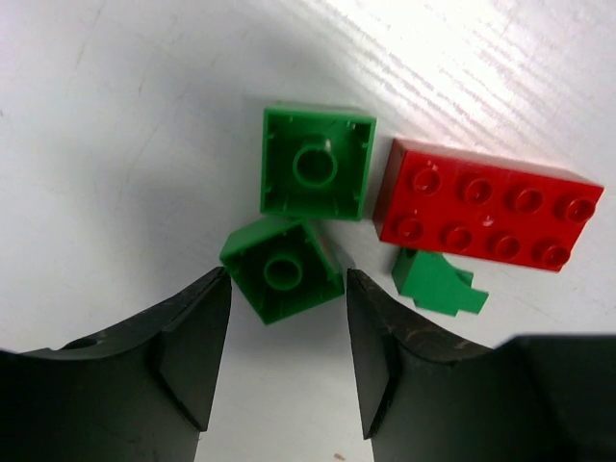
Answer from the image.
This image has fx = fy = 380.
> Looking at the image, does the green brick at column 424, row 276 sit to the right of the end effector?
yep
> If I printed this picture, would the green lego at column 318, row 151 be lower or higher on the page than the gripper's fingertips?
higher
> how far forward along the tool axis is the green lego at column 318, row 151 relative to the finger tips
1.4 centimeters
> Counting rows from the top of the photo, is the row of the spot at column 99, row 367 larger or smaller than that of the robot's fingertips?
larger
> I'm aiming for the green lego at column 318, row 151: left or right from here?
right
